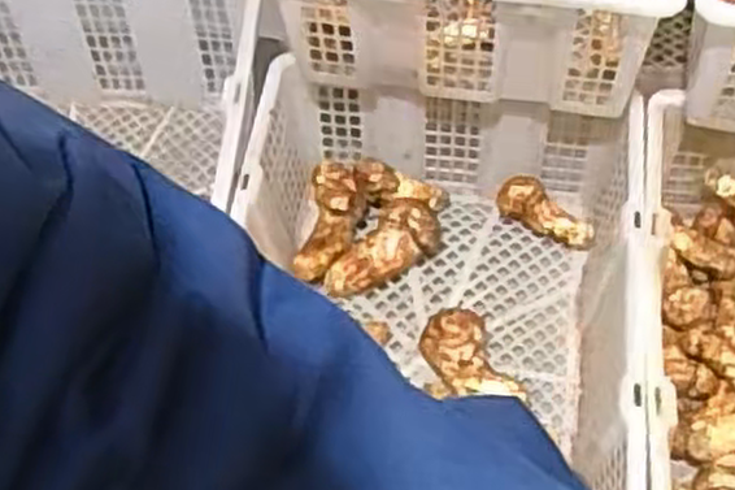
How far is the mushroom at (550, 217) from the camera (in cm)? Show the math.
Opposite edges: (497, 188), (592, 240)
Physical size: about 10.9 cm
Size in pixels = sqrt((592 - 497)^2 + (240 - 188)^2) = 108 px
Focal length: about 1000 px
Distance from the camera = focal length * physical size / size in pixels = 1000 * 10.9 / 108 = 100.9 cm
